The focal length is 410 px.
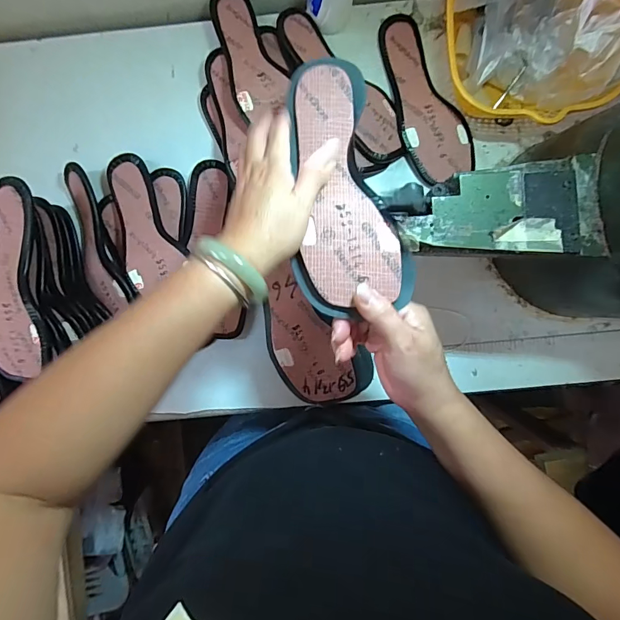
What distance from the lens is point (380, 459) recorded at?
33.7cm

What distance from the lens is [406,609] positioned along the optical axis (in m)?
0.28

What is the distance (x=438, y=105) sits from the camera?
501 mm

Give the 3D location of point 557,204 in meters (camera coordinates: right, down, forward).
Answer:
(0.209, -0.090, 0.349)

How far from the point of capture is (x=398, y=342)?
32.6 centimetres

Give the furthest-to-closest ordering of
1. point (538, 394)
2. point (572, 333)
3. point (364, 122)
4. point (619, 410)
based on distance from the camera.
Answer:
point (538, 394) > point (619, 410) > point (572, 333) > point (364, 122)

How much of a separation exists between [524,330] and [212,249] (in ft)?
1.40

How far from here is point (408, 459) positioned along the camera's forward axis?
34.7cm

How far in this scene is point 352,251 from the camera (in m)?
0.34

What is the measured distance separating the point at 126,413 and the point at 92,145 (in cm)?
42.4

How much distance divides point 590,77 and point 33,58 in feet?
2.25

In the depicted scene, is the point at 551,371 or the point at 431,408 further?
the point at 551,371

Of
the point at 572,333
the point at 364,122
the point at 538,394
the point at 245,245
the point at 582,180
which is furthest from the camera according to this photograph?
the point at 538,394

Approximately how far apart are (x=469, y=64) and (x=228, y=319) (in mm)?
428

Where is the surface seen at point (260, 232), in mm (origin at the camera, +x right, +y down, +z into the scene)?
(-39, -60, 309)

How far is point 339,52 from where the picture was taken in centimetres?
51.4

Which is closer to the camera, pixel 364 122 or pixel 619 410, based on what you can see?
pixel 364 122

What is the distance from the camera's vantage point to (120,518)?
3.014ft

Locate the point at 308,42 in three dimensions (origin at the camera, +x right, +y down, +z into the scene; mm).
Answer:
(-2, -334, 492)

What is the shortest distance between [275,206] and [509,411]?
891 mm

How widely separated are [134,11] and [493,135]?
19.65 inches

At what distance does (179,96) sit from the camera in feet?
1.71

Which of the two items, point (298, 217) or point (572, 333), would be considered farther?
point (572, 333)
